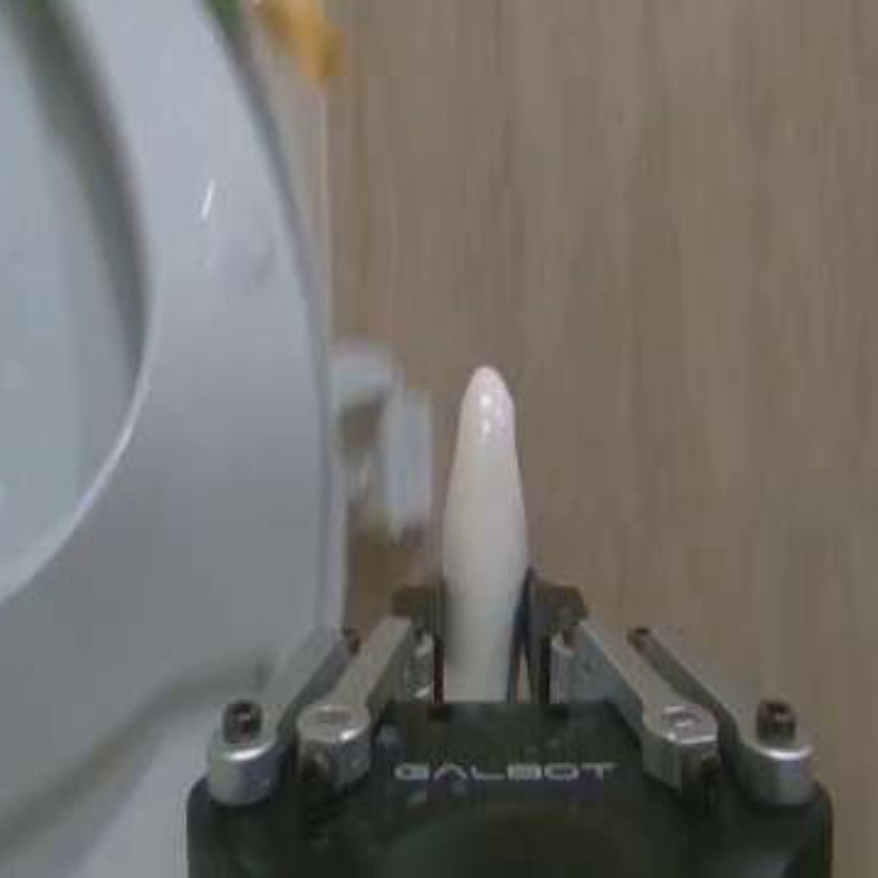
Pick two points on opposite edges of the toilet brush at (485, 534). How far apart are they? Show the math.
True span ≈ 2.1 cm
Edges: (442, 534), (526, 534)
Apparent span = 526 - 442 = 84 px
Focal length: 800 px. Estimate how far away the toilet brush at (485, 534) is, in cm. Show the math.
Distance = focal length · true span / apparent span = 800 · 2.1 / 84 = 20.0 cm
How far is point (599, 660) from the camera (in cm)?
15.4
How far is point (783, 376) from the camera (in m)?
0.538
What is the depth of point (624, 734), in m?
0.135
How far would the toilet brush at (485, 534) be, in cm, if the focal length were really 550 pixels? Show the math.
Distance = focal length · true span / apparent span = 550 · 2.1 / 84 = 13.8 cm
